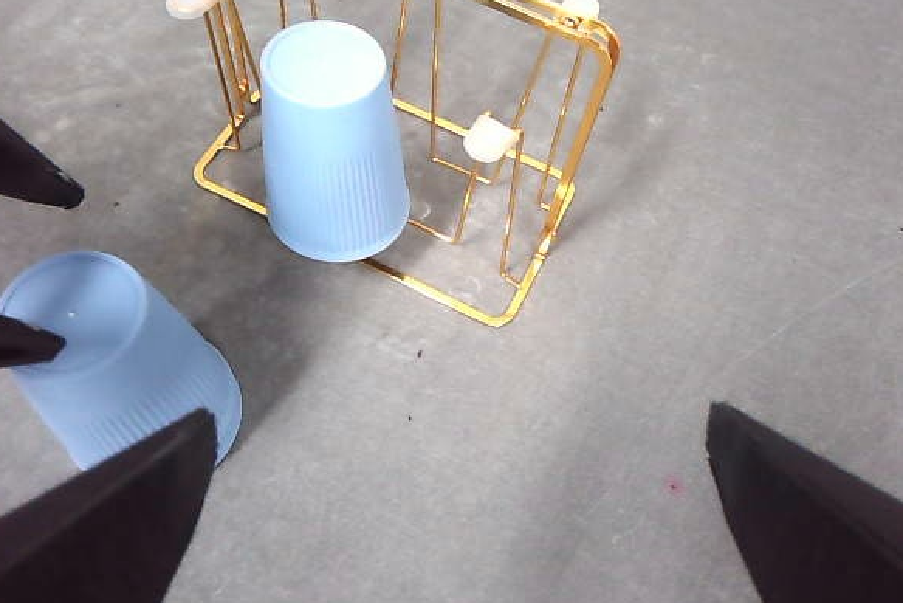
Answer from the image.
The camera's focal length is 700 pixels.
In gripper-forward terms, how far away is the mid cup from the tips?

8.5 in

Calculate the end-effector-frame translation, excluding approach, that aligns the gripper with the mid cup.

2.5 in to the left, 0.2 in up

